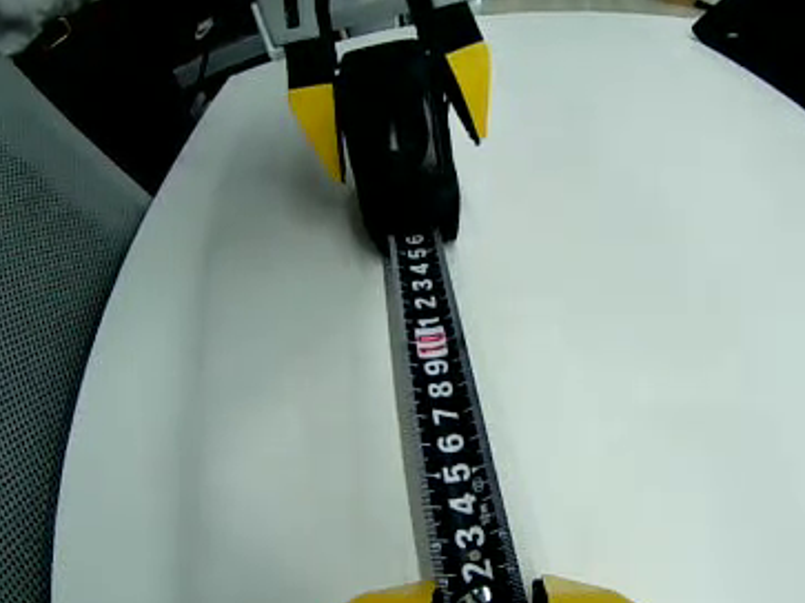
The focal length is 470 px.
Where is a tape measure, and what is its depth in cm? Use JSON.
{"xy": [473, 566], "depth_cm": 12.3}
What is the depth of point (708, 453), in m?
0.149
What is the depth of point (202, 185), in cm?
28.1
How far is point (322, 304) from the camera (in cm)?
19.9
